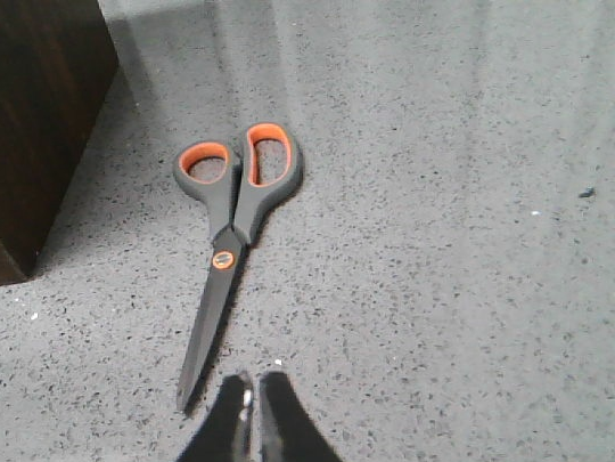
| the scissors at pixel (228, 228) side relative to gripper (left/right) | left |
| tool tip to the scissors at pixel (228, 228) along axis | 18 centimetres |
